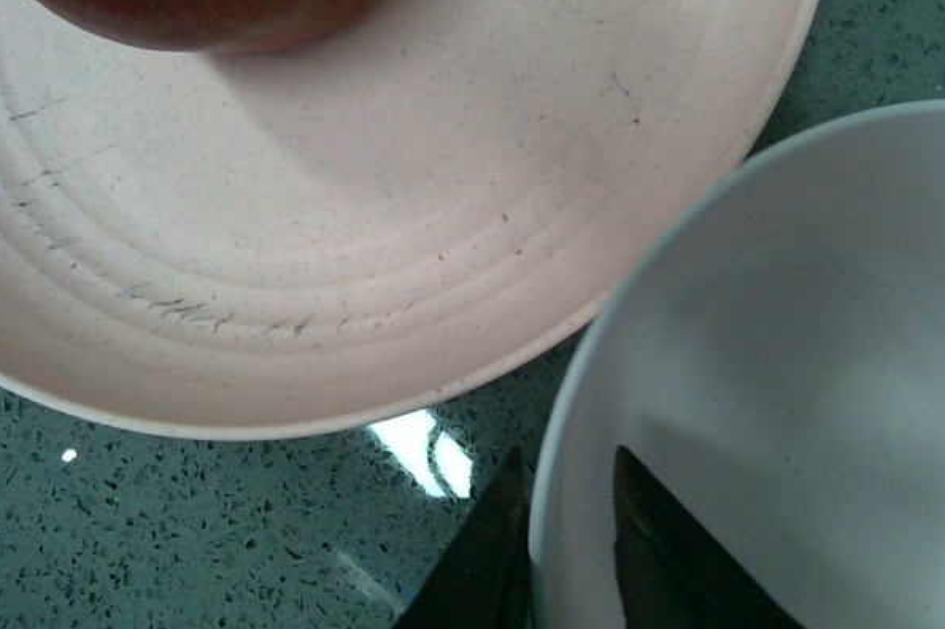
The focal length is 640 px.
Tell me if the plate at pixel (323, 237) is further right than the fingers. Answer yes or no.
No
how far ahead of the gripper tips is the bowl at pixel (799, 359) along its axis
~3.5 centimetres
Need the vertical delta between the gripper's pointing axis and the plate at pixel (323, 237) in end-effector coordinates.
1.3 centimetres up
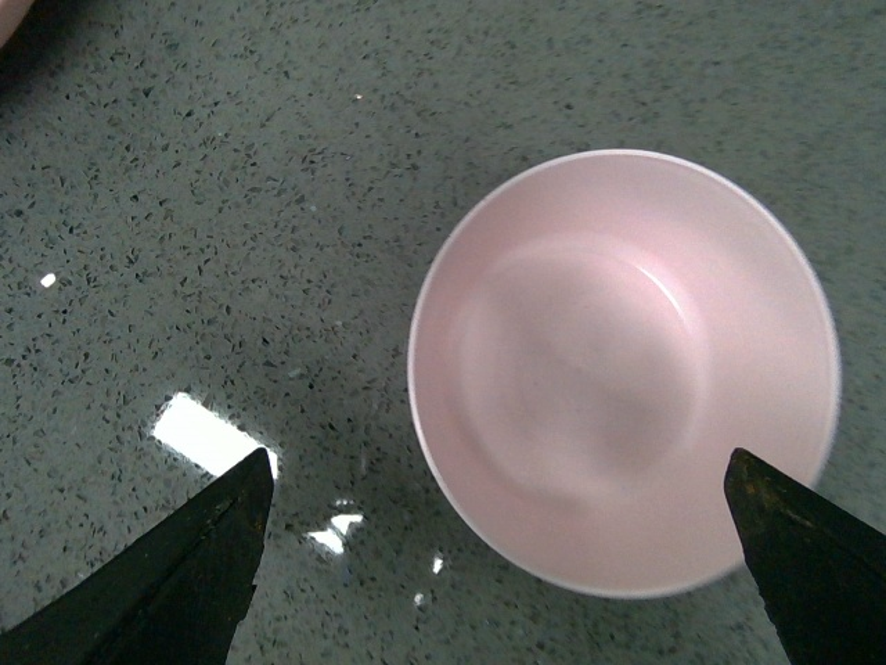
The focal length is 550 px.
Tell me if the bowl at pixel (623, 324) is further right than the fingers. Answer yes or no.
Yes
how far ahead of the gripper tips is the bowl at pixel (623, 324) along its axis
~9.3 centimetres
